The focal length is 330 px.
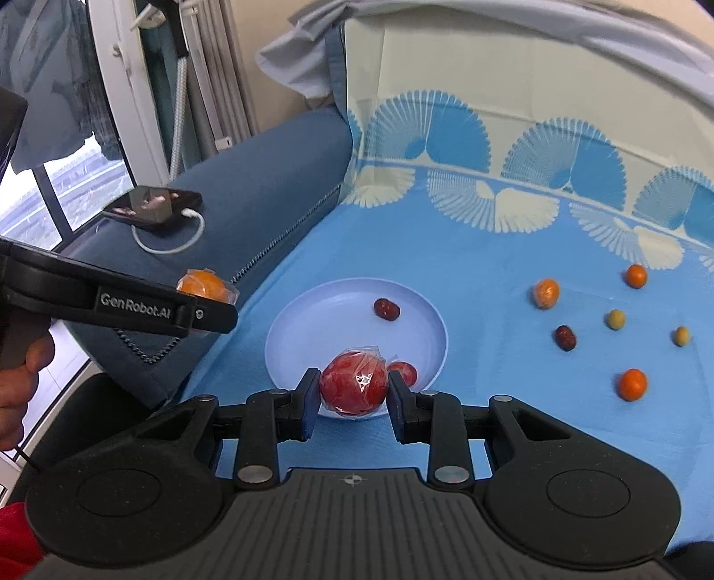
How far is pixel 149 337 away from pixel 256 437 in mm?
316

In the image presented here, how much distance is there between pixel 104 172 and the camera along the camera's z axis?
6.422ft

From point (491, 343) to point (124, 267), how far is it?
1.413 ft

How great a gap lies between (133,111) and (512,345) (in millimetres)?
1244

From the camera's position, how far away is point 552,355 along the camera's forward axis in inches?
13.36

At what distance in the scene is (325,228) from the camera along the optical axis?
1.886 feet

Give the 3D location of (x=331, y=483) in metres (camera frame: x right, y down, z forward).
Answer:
(-0.004, 0.034, 0.055)

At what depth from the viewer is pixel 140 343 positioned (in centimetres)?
30.4

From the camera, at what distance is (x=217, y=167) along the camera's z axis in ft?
1.544

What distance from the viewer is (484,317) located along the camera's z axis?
0.399 metres

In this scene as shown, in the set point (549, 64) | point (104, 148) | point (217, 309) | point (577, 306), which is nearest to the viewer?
point (217, 309)

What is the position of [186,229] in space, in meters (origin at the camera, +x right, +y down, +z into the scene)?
(-0.200, -0.083, 0.355)

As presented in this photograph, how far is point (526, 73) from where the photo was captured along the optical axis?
18.59 inches

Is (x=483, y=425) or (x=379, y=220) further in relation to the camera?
(x=379, y=220)

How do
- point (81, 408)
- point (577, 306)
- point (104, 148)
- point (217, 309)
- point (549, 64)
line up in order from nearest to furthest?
point (217, 309)
point (81, 408)
point (577, 306)
point (549, 64)
point (104, 148)

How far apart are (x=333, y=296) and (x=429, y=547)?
400 millimetres

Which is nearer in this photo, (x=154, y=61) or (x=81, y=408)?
(x=81, y=408)

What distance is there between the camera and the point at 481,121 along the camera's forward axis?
1.844 feet

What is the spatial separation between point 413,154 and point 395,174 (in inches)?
2.33

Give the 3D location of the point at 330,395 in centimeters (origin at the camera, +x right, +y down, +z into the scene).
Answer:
(-1.0, 3.9, 13.0)

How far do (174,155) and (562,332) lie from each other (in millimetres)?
883

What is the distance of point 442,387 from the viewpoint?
0.331 m

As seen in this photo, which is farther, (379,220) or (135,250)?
(379,220)
